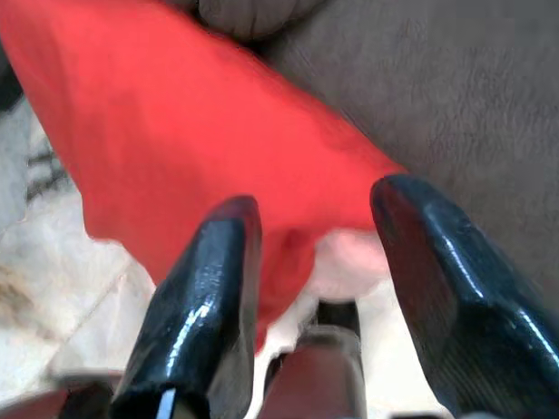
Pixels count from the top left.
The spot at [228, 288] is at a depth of 6 centimeters.
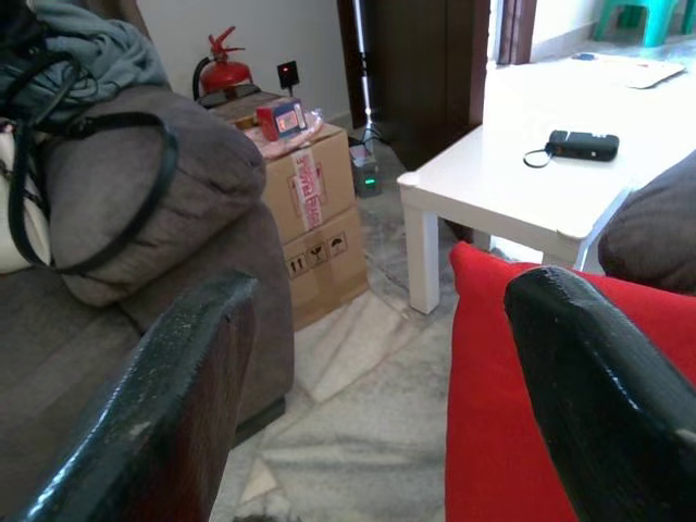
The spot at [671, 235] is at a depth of 32 centimeters.
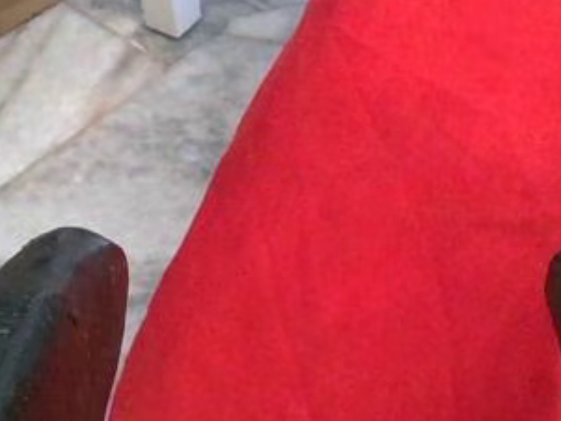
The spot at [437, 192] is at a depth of 23 centimeters.
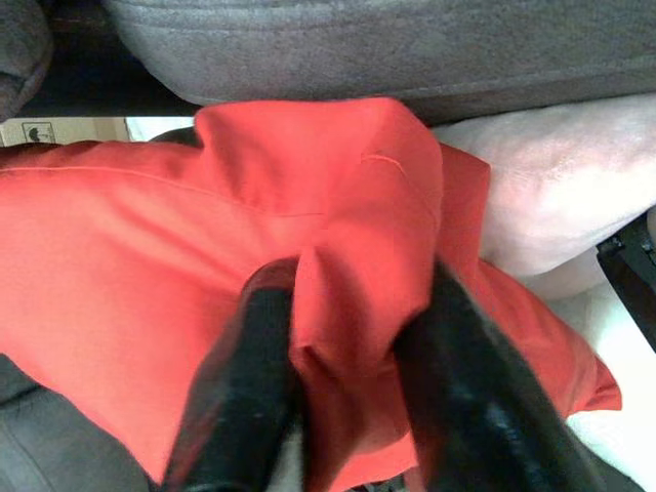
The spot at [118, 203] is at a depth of 12 centimeters.
